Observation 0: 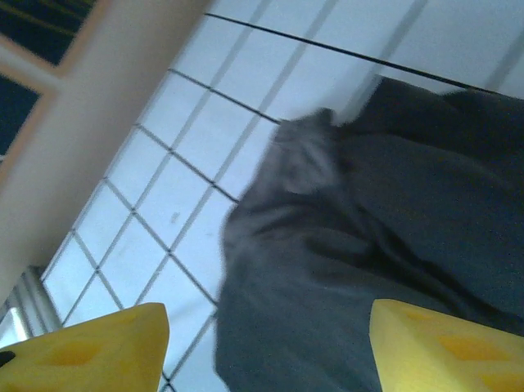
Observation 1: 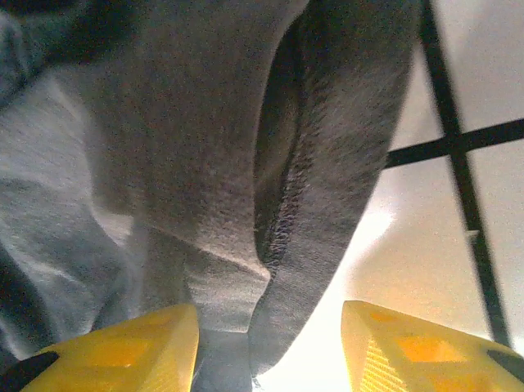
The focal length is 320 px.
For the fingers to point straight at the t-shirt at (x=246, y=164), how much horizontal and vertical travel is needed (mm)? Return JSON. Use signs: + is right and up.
{"right_mm": -6, "up_mm": 45}
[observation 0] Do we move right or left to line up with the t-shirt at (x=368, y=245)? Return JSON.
{"estimate": "right"}
